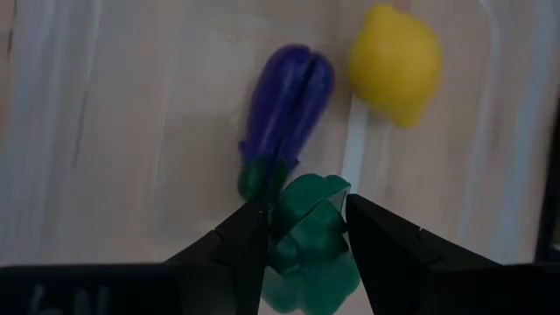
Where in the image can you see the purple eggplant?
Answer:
(284, 114)
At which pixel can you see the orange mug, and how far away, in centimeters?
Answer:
not in the image
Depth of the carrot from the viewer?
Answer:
not in view
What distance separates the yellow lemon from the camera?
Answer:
about 12.7cm
